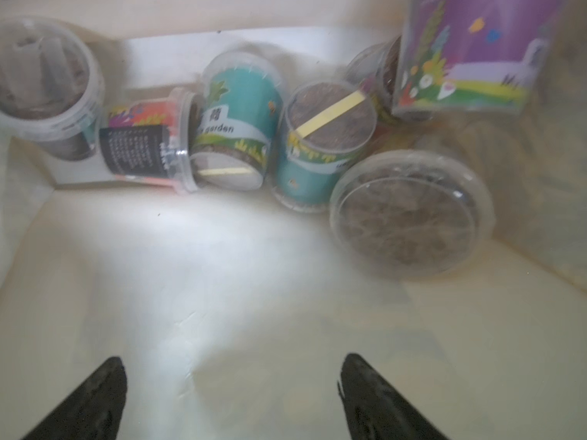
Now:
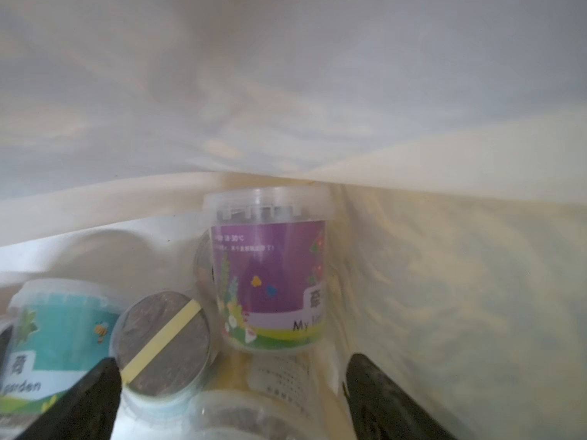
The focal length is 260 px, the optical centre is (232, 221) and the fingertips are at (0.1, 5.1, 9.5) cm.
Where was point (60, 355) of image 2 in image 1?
[247, 112]
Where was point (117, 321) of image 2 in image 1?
[285, 102]
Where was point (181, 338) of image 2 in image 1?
[346, 117]
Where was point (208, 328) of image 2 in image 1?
[371, 113]
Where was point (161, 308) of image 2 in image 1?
[327, 94]
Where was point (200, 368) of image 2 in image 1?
[363, 141]
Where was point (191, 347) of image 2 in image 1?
[355, 123]
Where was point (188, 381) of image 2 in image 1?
[352, 147]
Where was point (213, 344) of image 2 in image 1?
[376, 127]
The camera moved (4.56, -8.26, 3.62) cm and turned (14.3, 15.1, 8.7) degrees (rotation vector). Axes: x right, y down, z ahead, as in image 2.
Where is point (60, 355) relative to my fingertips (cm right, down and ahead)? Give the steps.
Same point in image 1: (247, 112)
Lens distortion: small, but non-square pixels can throw off triangulation
Estimated depth ≈ 13.3 cm
Right of the camera ≈ -8.8 cm
Down from the camera ≈ 6.4 cm
Offset = (right, down, depth) − fingertips = (-8.8, 6.4, 13.3) − (0.1, 5.1, 9.5) = (-8.9, 1.3, 3.8) cm
If I closed now, would that point be between the fingertips? no
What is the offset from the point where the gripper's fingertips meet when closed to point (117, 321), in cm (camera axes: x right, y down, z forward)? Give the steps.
Same point in image 1: (285, 102)
Lens distortion: small, but non-square pixels can throw off triangulation
Estimated depth ≈ 14.9 cm
Right of the camera ≈ -6.6 cm
Down from the camera ≈ 5.4 cm
Offset = (right, down, depth) − fingertips = (-6.6, 5.4, 14.9) − (0.1, 5.1, 9.5) = (-6.7, 0.3, 5.4) cm
If I closed now, would that point be between the fingertips? no
